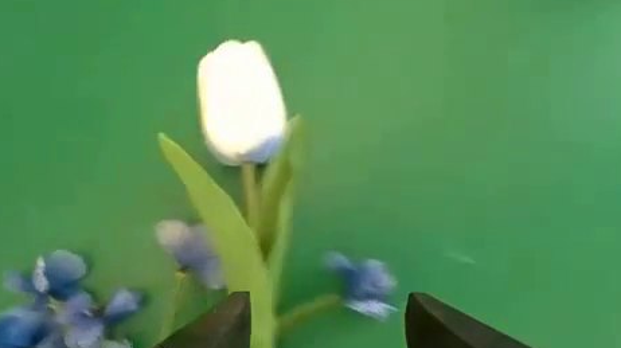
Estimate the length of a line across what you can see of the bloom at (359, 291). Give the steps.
Physical size ~ 2.1 cm
Edges: (356, 311), (365, 259)
Apparent size = sqrt((365 - 356)**2 + (311 - 259)**2) = 53 px
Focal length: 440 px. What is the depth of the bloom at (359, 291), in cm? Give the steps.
Distance = focal length * physical size / apparent size = 440 * 2.1 / 53 = 17.4 cm
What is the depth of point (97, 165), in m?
0.179
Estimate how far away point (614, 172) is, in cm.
17.4
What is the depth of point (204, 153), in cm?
17.7
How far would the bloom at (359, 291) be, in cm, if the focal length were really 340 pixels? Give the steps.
Distance = focal length * physical size / apparent size = 340 * 2.1 / 53 = 13.5 cm
